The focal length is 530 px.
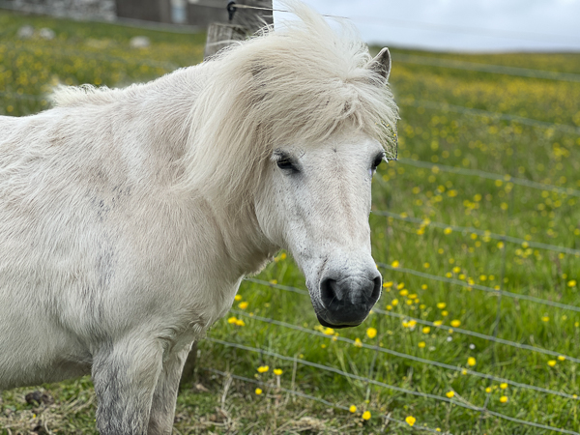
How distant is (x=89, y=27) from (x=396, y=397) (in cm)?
1637

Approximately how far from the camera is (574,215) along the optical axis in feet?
15.6

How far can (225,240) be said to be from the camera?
6.07 feet

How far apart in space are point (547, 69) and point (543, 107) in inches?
434

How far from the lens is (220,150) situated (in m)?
1.67

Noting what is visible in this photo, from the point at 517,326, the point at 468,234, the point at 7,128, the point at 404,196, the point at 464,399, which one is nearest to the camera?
the point at 7,128

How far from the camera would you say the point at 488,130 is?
7207mm

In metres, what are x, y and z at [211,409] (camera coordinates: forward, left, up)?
(2.70, 0.40, -0.97)

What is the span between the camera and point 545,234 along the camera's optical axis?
14.7 feet

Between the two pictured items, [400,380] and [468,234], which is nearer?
[400,380]

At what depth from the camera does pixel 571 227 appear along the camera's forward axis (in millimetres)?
4445

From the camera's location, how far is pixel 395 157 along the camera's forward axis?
6.28 feet

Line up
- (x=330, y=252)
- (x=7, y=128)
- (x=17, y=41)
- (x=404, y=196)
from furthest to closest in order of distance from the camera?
(x=17, y=41) > (x=404, y=196) > (x=7, y=128) > (x=330, y=252)

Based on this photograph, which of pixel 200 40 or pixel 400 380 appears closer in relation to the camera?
pixel 400 380

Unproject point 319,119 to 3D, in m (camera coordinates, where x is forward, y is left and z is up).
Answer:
(1.58, -0.09, 0.29)

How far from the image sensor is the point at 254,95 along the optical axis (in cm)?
168

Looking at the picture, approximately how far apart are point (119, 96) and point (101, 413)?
3.71 ft

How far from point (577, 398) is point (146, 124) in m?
2.37

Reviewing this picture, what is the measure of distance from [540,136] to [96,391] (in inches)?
267

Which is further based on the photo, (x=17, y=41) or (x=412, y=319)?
(x=17, y=41)

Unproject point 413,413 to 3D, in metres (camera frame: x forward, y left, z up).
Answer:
(2.65, -0.61, -0.97)

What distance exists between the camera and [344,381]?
9.39 feet

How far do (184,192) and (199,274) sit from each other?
0.28 metres
